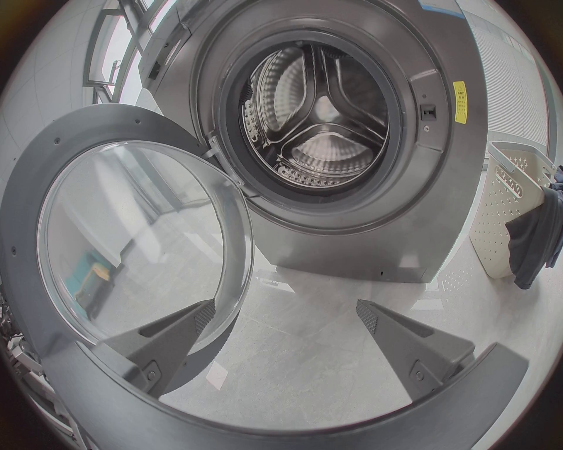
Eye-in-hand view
[request] Find the depth of the surface at 286,311. No need to be exact. Write numbers in words.
[reply] four hundred eighty-eight millimetres
[request] Which is at a greater distance from the camera, the surface at 326,256 or the surface at 234,335?
[reply] the surface at 234,335
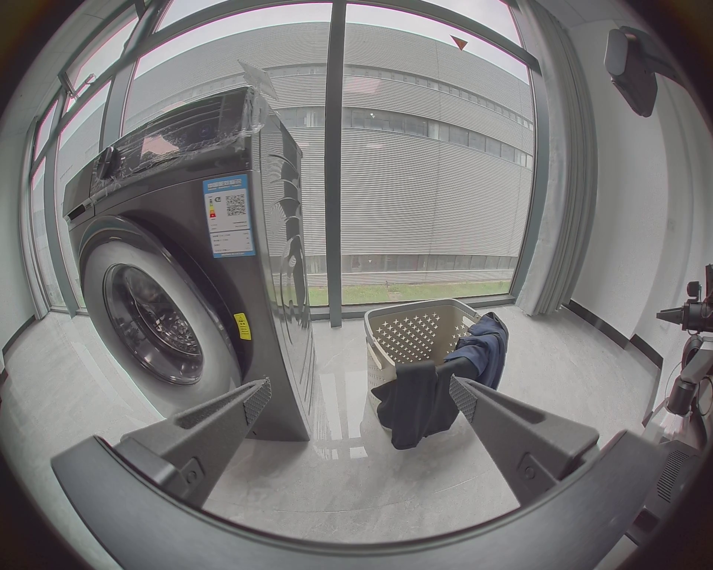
[request] Find the depth of the surface at 465,248. No need to be exact. Write numbers in words.
[reply] one thousand one hundred sixty-nine millimetres
[request] Which is at a greater distance from the camera, the surface at 371,256 or the surface at 315,353?
[reply] the surface at 371,256
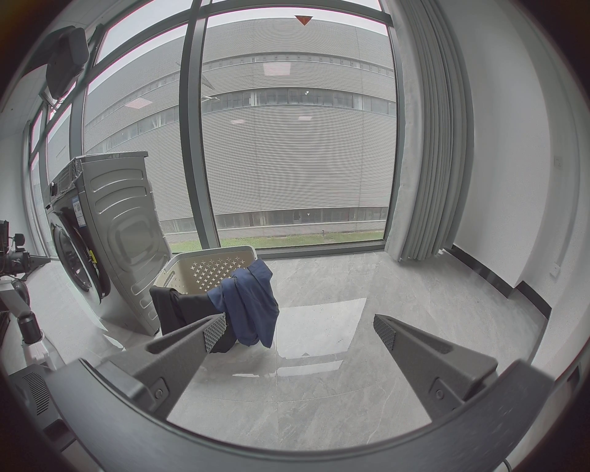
[request] Find the depth of the surface at 404,122. No need to be exact. Write numbers in words.
[reply] eight hundred sixty-nine millimetres
[request] Which is at a greater distance from the camera, the surface at 357,244 or the surface at 259,370?
[reply] the surface at 357,244
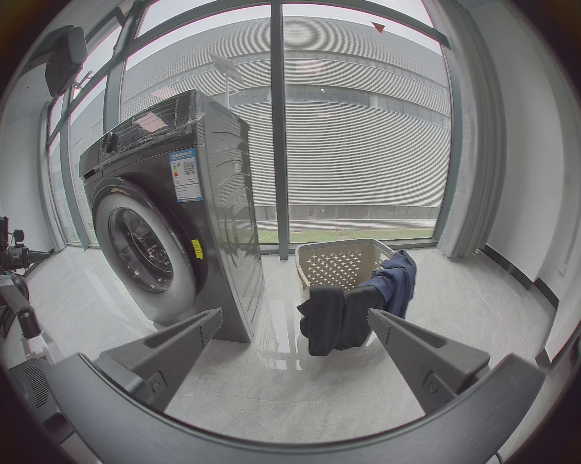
[request] Find the depth of the surface at 255,267. No need to be exact. Write numbers in words.
[reply] six hundred ninety-seven millimetres
[request] Which is at a greater distance from the camera, the surface at 383,280 or the surface at 405,242?
[reply] the surface at 405,242
